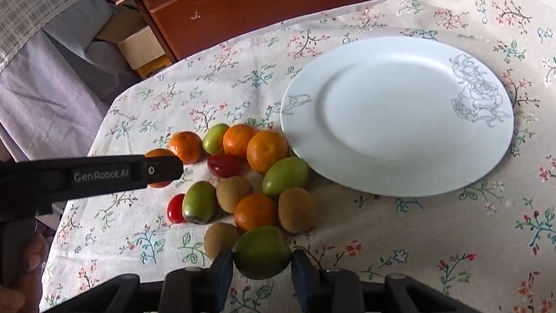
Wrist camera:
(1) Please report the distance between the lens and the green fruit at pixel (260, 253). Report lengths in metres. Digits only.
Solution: 0.133
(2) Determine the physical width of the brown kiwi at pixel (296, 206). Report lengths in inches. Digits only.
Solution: 1.0
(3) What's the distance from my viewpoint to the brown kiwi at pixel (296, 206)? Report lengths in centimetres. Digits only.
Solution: 18.7
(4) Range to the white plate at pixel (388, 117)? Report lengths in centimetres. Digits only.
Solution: 22.5
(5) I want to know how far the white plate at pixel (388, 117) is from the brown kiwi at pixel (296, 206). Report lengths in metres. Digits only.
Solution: 0.113
